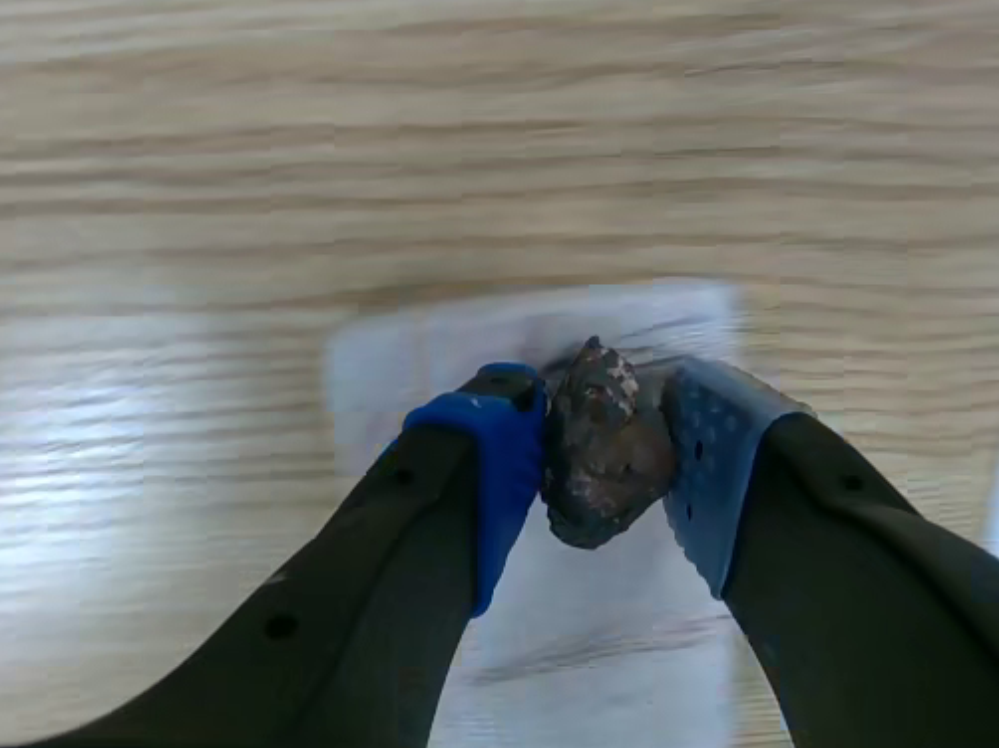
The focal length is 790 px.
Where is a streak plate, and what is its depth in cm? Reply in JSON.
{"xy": [410, 353], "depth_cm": 12.8}
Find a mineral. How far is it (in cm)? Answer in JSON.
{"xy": [596, 424], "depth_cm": 13.9}
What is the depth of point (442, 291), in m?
0.126
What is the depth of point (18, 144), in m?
0.116
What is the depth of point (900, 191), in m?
0.119
